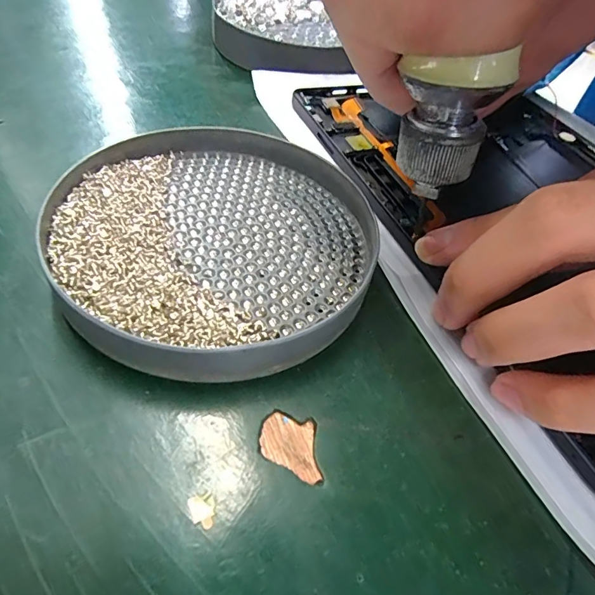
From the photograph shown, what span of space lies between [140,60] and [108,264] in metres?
0.19

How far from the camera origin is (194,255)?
0.15m

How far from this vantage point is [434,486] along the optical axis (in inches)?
4.71

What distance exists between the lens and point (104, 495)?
0.11m

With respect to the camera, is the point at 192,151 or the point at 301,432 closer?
the point at 301,432

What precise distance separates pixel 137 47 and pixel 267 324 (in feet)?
0.77

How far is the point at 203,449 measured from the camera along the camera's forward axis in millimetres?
118

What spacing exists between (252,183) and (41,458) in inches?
4.96

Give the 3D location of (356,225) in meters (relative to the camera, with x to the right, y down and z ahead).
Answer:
(0.024, -0.029, 0.174)

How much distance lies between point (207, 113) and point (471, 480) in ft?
0.70

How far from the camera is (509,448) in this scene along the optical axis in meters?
0.13

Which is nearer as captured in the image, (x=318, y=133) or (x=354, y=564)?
(x=354, y=564)

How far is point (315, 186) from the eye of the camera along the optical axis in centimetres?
18.9

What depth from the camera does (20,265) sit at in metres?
0.15

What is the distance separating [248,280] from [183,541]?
3.14 inches

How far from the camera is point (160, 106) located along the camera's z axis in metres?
0.23

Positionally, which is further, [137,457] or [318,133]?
[318,133]

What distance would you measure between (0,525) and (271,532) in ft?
0.21

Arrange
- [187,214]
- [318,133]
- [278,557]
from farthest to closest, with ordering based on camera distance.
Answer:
1. [318,133]
2. [187,214]
3. [278,557]

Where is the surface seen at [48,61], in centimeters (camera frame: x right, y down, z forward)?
(-14.6, -13.8, 25.2)

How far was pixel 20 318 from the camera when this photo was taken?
0.14 m

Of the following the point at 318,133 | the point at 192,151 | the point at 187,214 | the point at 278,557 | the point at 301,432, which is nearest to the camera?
the point at 278,557

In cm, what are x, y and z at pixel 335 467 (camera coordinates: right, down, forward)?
(1.1, 4.7, 11.9)
